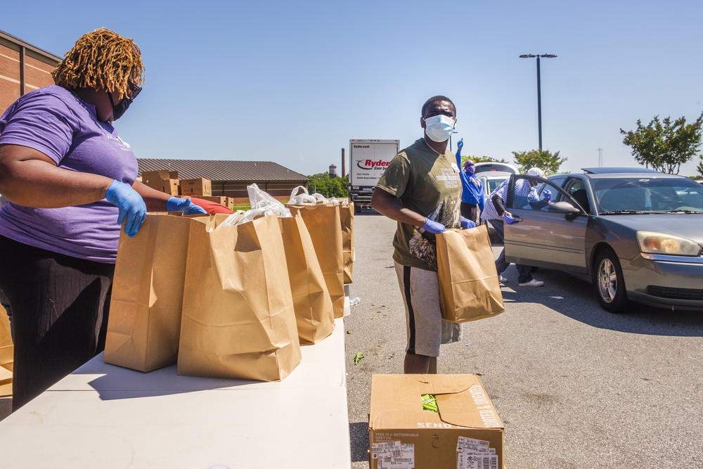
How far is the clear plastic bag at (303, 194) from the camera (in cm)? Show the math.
Edges: (288, 202), (316, 202)
Actual size ~ 23.2 cm
Apparent size = 316 - 288 = 28 px
Focal length ~ 480 px
Depth = focal length * actual size / apparent size = 480 * 23.2 / 28 = 397.7 cm
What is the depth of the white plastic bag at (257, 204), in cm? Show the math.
Edges: (220, 224), (291, 213)
Actual size ~ 31.1 cm
Apparent size = sqrt((291 - 220)**2 + (224 - 213)**2) = 72 px
Depth = focal length * actual size / apparent size = 480 * 31.1 / 72 = 207.3 cm
